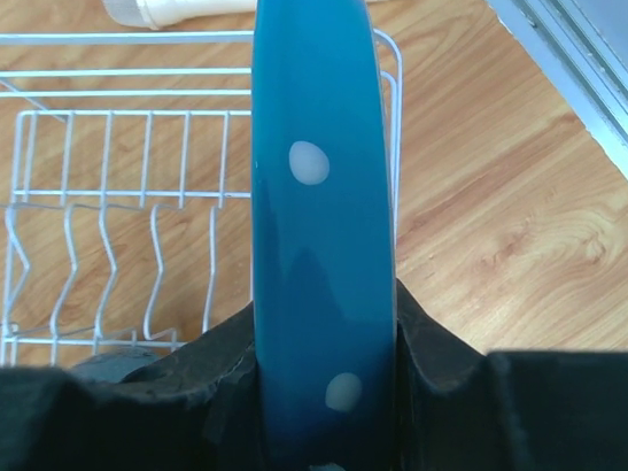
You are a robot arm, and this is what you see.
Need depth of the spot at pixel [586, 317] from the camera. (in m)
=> Estimated at 0.346m.
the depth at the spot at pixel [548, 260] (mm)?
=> Maybe 353mm.
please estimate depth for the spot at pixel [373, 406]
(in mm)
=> 90mm.
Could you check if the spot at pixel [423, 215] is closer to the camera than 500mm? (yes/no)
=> yes
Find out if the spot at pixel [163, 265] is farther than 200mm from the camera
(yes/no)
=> yes
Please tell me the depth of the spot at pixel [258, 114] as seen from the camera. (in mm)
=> 85mm or so.
